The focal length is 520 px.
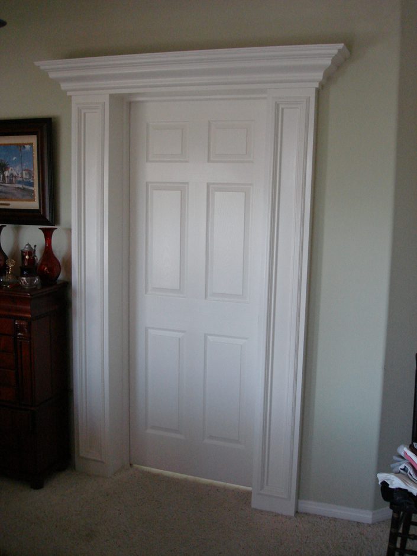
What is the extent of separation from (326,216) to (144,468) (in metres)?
1.74

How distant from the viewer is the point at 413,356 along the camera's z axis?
247 centimetres

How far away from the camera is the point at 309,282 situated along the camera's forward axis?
246 cm

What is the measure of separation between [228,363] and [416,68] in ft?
5.42

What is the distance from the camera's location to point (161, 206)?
9.08 ft

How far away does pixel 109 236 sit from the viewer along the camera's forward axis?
270 cm

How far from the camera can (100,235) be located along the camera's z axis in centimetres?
270

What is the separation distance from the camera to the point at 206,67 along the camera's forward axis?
2357 mm

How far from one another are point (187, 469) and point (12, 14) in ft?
8.65

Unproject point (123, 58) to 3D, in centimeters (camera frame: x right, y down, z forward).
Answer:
(-39, -102, 245)

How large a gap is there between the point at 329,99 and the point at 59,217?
1518 millimetres

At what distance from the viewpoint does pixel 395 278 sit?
7.81 feet

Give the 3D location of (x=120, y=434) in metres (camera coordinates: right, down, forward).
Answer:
(-0.50, 0.88, 2.95)

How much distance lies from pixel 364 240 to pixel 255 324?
2.27ft

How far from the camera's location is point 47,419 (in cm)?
276

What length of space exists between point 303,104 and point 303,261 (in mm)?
700

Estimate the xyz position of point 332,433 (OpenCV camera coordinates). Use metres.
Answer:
(0.60, 0.75, 2.53)

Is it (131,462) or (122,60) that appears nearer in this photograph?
(122,60)

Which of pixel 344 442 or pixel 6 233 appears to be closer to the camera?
pixel 344 442

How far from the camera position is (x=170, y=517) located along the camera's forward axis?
254cm
